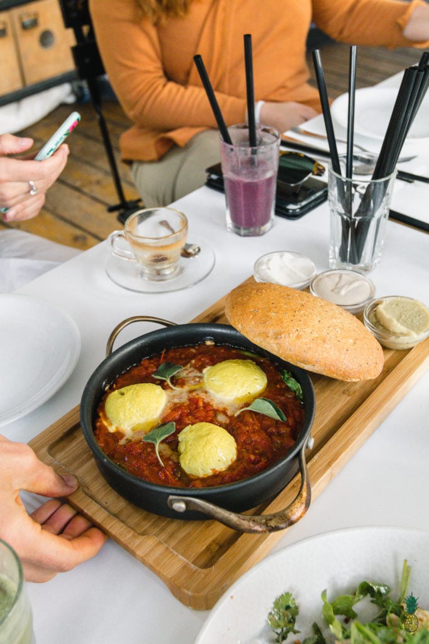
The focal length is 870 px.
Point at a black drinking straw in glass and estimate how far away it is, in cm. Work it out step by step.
Pixel: (335, 161)
Edge pixels: (316, 49), (352, 262)
Size in pixels = √((352 − 316)² + (262 − 49)²) = 216 px
Physical size ≈ 19.6 cm
Distance = focal length × physical size / size in pixels = 870 × 19.6 / 216 = 78.9 cm
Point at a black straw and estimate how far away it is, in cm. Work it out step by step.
Pixel: (351, 112)
Edge pixels: (348, 178), (352, 45)
Size in pixels = √((352 − 348)² + (178 − 45)²) = 133 px
Physical size ≈ 11.9 cm
Distance = focal length × physical size / size in pixels = 870 × 11.9 / 133 = 77.8 cm
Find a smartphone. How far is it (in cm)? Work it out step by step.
Pixel: (284, 194)
Edge pixels: (207, 178), (325, 200)
Size in pixels = √((325 − 207)² + (200 − 178)²) = 120 px
Physical size ≈ 12.9 cm
Distance = focal length × physical size / size in pixels = 870 × 12.9 / 120 = 93.5 cm
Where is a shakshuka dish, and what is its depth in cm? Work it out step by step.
Pixel: (200, 417)
Edge pixels: (96, 426), (302, 405)
Size in pixels = √((302 − 96)² + (426 − 405)²) = 207 px
Physical size ≈ 15.8 cm
Distance = focal length × physical size / size in pixels = 870 × 15.8 / 207 = 66.4 cm
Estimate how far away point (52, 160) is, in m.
0.819
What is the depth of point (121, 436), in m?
0.657
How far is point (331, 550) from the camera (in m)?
0.573
